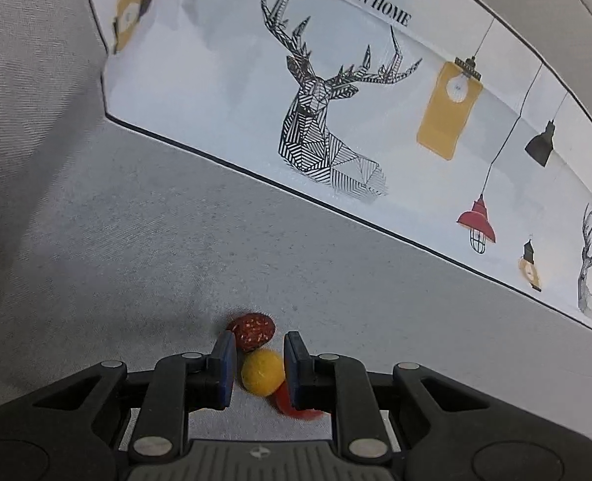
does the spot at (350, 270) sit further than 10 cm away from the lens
yes
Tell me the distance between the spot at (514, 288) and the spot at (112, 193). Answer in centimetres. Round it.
48 cm
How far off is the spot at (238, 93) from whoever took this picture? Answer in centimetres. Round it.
32 cm
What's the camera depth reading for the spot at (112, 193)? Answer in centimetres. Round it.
23 cm
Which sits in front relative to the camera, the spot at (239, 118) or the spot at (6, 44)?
the spot at (6, 44)
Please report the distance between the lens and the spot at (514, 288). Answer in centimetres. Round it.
43 cm
